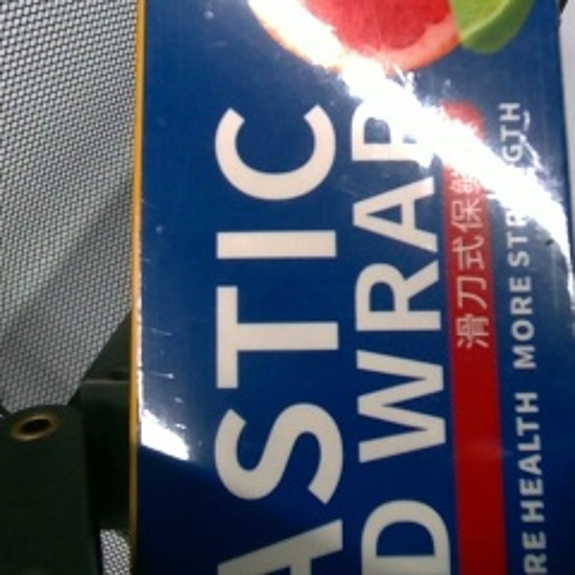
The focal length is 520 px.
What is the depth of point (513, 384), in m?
0.067
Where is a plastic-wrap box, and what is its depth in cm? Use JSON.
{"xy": [362, 418], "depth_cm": 6.7}
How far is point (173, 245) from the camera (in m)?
0.069
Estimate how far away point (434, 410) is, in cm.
6.7
